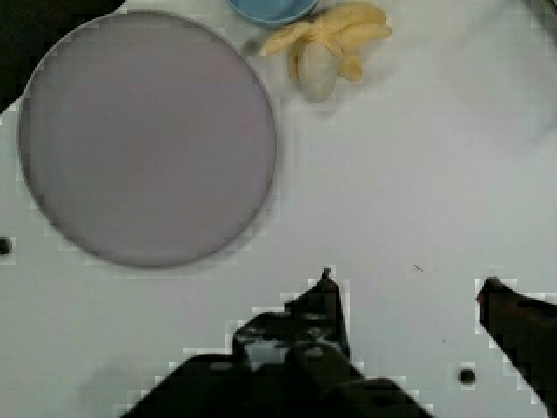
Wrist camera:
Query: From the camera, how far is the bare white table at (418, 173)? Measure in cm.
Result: Depth: 53.5 centimetres.
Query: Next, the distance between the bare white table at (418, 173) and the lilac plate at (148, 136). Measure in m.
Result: Straight line: 0.268 metres.
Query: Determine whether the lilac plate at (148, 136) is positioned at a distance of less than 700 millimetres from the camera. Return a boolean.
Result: true
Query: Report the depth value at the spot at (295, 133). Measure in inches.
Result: It's about 21.5 inches away.
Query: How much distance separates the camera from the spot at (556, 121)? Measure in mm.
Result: 524 millimetres.
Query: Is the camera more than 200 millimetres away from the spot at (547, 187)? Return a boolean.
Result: true
